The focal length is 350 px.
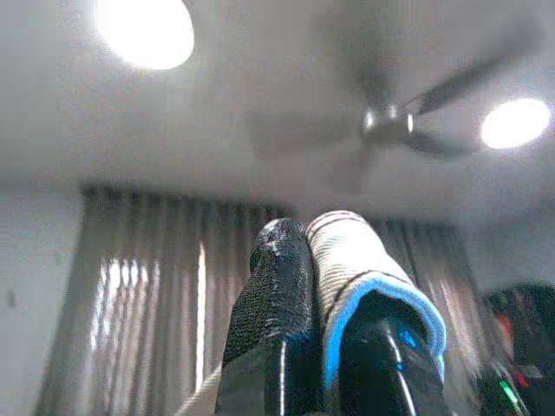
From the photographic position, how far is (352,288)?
6.0 centimetres

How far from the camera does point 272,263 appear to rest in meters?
0.069

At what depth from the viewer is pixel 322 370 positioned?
0.060 meters

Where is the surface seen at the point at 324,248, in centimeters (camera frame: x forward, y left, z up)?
(7.7, -1.0, -0.9)

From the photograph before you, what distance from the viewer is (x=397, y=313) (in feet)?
0.203

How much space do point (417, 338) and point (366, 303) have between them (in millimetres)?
10

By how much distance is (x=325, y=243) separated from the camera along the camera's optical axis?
79 millimetres

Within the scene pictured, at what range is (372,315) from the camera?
0.199 ft

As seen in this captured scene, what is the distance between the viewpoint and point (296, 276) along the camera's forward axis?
6.8 centimetres

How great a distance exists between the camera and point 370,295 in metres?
0.061

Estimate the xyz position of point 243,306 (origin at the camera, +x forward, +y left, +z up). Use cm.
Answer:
(6.7, 0.7, -1.8)

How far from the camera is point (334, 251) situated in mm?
74

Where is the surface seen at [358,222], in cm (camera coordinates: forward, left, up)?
(9.1, -2.0, -0.3)
